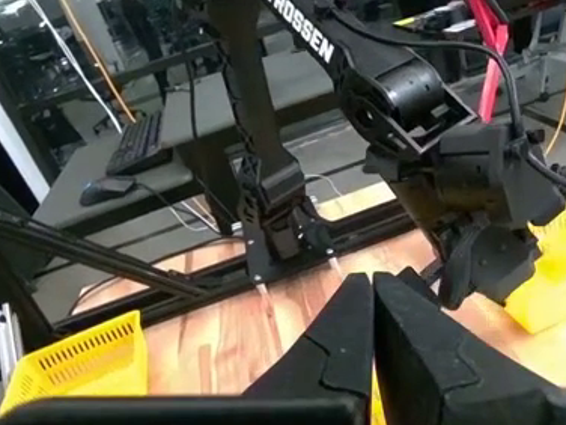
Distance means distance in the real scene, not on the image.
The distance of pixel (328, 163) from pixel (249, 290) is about 275.5 cm.
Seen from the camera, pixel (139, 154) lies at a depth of 116.8 cm.
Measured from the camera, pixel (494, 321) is 50.7 cm away.
